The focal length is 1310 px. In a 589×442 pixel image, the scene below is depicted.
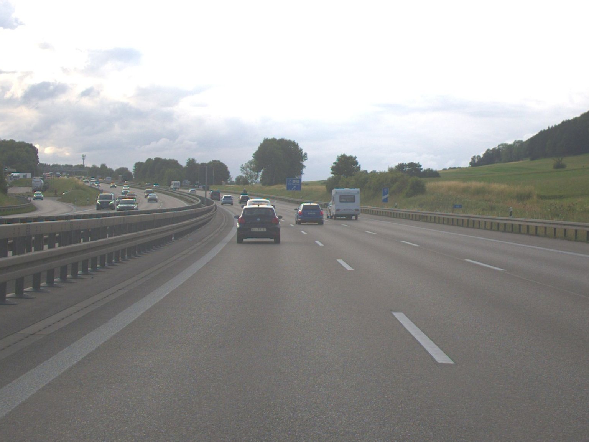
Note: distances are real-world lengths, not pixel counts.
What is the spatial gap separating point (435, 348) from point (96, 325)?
497cm

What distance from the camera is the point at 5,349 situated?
14.2m

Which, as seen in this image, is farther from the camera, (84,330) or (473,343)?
(84,330)

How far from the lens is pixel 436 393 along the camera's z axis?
11117 mm

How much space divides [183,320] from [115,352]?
3.97 meters

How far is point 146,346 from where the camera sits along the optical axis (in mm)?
14716

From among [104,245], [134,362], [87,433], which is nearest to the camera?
[87,433]

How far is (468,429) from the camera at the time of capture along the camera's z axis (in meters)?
9.29

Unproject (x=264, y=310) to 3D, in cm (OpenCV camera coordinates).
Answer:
(-46, 134, 1981)

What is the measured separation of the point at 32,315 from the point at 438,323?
561 cm

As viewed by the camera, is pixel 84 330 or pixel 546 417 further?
pixel 84 330

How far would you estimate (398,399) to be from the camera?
1073cm

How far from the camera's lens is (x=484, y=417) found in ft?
32.2

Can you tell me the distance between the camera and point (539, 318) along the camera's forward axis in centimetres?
1866

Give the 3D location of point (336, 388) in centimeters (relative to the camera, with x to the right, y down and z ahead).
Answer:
(37, 144, 1139)

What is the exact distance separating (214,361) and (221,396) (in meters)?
2.43

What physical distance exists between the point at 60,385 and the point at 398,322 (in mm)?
7406

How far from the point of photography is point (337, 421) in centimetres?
970

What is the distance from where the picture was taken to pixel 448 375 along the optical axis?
1214 cm

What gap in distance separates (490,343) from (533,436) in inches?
247

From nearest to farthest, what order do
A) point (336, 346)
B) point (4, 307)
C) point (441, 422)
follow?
point (441, 422) < point (336, 346) < point (4, 307)

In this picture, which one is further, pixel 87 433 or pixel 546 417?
pixel 546 417

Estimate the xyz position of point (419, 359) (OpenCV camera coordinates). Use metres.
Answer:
(1.29, 1.42, 13.55)
